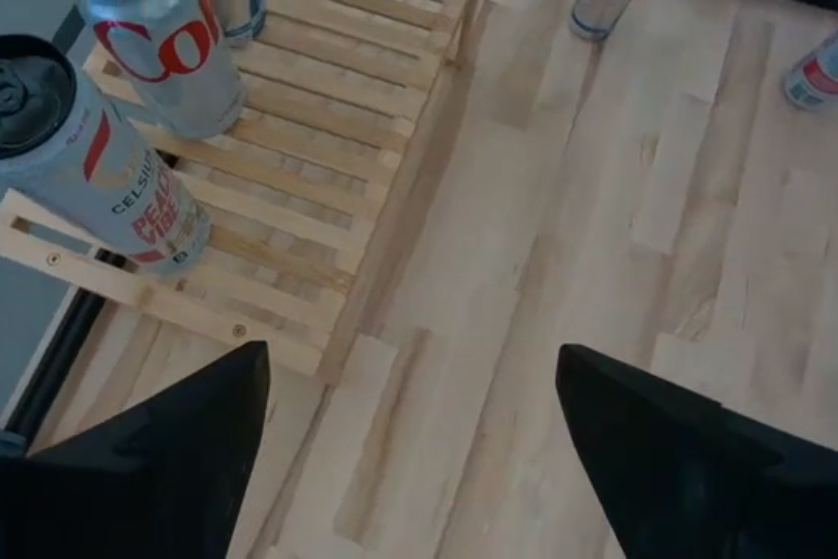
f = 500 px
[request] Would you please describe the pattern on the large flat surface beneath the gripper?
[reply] It has a pattern of long, pale wooden strips in varying light brown tones with visible grain.
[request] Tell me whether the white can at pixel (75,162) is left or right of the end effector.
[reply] left
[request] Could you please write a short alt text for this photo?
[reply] Drink cans stand on a slatted wooden rack on a wooden surface, with two dark gripper fingers in the foreground.
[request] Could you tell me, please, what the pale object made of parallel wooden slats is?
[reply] A slatted wooden rack
